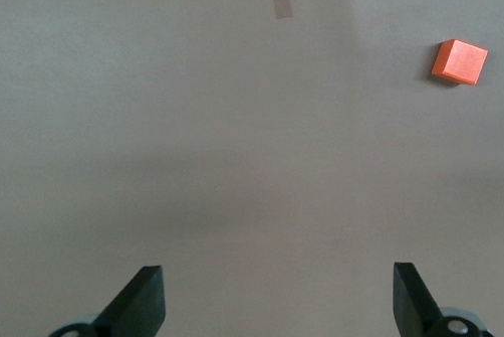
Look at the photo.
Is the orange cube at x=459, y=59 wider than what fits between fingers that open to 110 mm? no
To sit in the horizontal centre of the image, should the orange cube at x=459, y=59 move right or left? left
